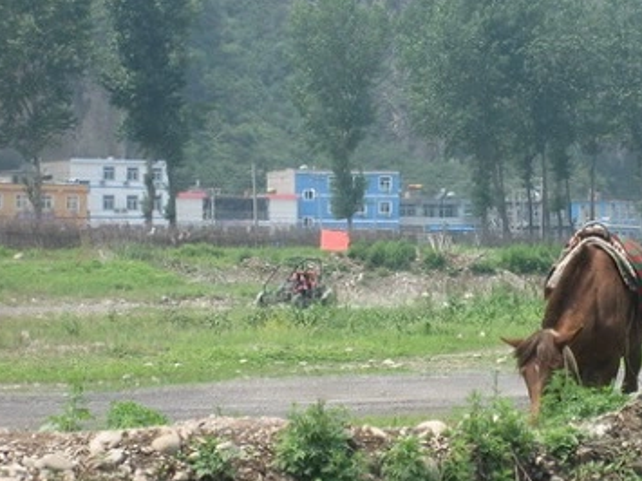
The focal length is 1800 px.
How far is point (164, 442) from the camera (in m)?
14.586
